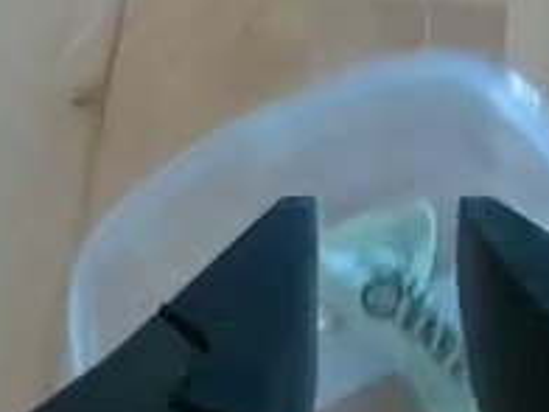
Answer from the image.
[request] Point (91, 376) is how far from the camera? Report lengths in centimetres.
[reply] About 6.7 cm.
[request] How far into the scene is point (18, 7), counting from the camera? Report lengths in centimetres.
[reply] 21.3 cm, roughly.
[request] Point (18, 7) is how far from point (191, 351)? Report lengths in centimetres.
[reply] It comes to 16.4 cm.
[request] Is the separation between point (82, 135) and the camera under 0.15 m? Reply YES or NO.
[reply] NO
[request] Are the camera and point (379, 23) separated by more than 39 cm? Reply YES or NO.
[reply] NO
